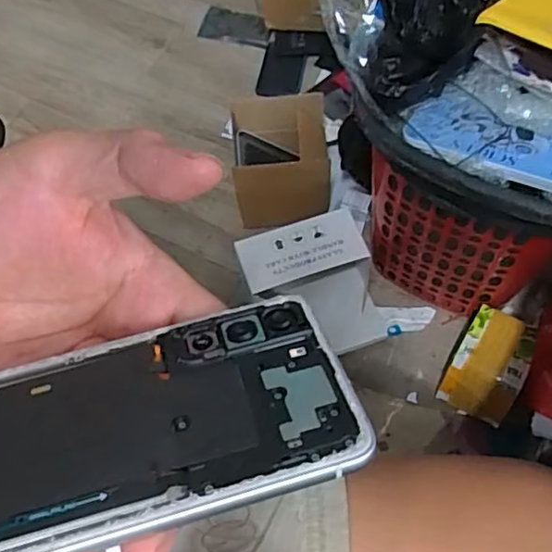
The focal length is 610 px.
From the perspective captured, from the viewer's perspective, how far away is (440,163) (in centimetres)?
63.8

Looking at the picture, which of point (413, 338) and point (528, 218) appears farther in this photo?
point (413, 338)

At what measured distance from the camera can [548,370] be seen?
826 mm

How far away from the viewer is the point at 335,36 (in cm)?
69.4

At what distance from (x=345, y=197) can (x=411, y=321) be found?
23.4 centimetres

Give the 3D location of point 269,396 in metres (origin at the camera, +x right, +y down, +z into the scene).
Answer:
(-0.002, 0.036, 0.182)

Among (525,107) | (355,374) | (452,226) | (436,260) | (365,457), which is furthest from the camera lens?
(355,374)

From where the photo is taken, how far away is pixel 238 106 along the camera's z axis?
0.977 m

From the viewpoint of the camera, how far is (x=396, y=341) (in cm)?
93.3

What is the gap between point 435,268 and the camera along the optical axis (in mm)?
843

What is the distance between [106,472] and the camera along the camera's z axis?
0.540 feet

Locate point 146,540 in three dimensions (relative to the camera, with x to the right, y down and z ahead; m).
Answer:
(-0.034, 0.069, 0.157)

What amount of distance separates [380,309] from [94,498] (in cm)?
83.6

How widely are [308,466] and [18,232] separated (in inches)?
5.13

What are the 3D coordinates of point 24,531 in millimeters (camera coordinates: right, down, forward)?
(-65, 66, 154)

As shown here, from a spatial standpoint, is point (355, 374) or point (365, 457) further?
point (355, 374)

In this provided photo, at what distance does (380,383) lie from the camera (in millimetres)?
916

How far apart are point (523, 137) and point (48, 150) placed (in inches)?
21.62

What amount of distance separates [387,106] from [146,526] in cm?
55.9

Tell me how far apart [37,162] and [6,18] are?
4.282 ft

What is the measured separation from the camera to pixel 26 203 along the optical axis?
0.690ft

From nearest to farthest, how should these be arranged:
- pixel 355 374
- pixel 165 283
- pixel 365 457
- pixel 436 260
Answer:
pixel 365 457
pixel 165 283
pixel 436 260
pixel 355 374

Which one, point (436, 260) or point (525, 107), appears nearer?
point (525, 107)
